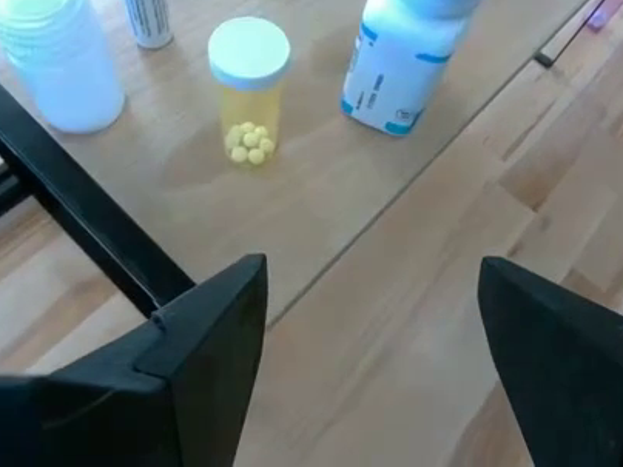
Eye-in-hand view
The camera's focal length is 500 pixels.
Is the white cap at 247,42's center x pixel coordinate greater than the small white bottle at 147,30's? Yes.
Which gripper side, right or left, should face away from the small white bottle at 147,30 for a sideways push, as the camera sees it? Right.
